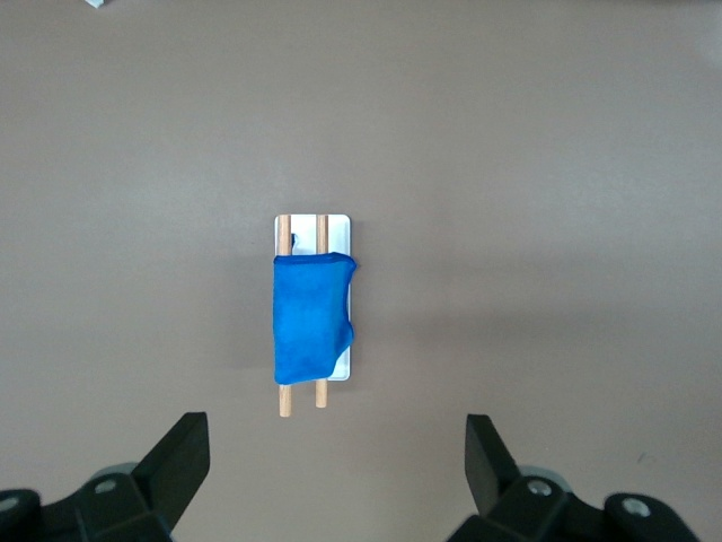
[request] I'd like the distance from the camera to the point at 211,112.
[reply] About 615 mm
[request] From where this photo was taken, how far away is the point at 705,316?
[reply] About 638 mm
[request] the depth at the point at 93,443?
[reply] About 656 mm
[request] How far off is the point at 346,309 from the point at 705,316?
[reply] About 530 mm
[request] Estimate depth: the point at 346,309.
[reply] About 572 mm
